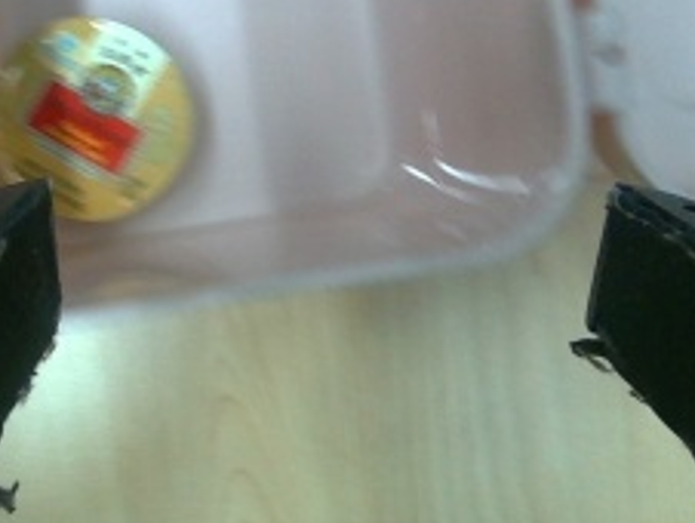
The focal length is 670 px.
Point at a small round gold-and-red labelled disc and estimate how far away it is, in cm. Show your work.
Pixel: (90, 115)
Endpoints: (6, 63), (179, 174)
Span in the image = sqrt((179 - 6)**2 + (174 - 63)**2) = 206 px
True span ~ 7.6 cm
Distance = focal length * true span / span in the image = 670 * 7.6 / 206 = 24.7 cm
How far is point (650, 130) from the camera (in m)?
0.26
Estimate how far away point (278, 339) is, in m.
0.26
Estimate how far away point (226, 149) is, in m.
0.26
